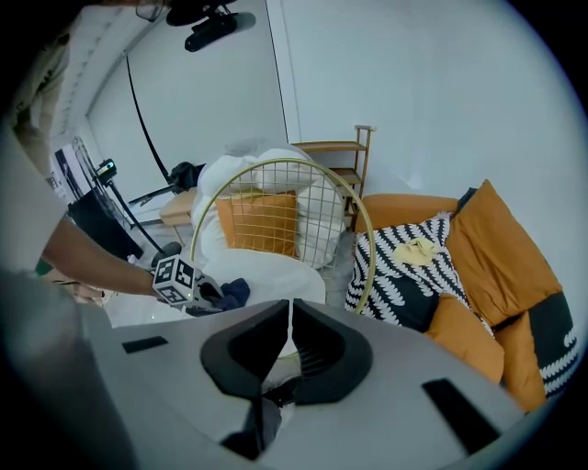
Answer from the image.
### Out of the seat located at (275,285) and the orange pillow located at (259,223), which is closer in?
The seat.

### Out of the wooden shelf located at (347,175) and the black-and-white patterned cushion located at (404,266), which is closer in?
The black-and-white patterned cushion.

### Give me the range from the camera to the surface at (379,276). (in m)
About 0.462 meters.

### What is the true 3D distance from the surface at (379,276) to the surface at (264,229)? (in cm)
About 55.0 centimeters.

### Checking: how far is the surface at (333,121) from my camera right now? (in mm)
About 845 millimeters.

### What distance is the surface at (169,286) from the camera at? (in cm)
About 20.3 centimeters.

